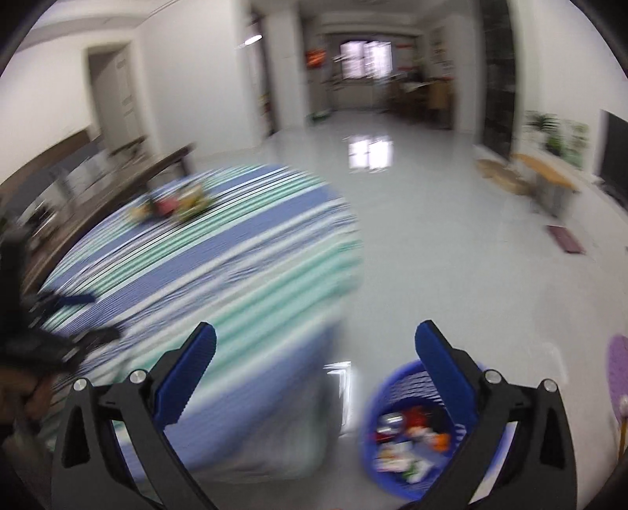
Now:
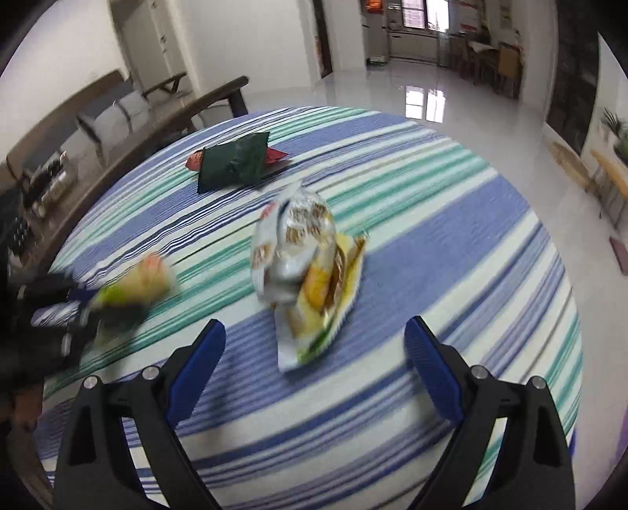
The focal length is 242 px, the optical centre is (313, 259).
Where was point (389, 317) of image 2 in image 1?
[213, 253]
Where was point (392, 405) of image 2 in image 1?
[204, 280]
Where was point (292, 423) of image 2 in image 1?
[167, 292]
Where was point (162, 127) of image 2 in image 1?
[129, 187]
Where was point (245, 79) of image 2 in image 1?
[192, 147]
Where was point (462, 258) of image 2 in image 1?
[259, 228]
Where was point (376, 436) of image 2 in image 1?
[195, 292]
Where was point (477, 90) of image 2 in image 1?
[414, 128]
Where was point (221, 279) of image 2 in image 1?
[154, 254]
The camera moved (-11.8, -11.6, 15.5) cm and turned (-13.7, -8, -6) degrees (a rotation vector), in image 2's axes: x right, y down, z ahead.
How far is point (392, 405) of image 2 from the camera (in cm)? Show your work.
In image 1: (204, 280)
Lens distortion: too large to triangulate
Depth ≈ 9.5 cm
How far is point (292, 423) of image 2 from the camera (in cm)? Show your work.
In image 1: (167, 292)
Lens distortion: too large to triangulate
Depth ≈ 9.7 cm
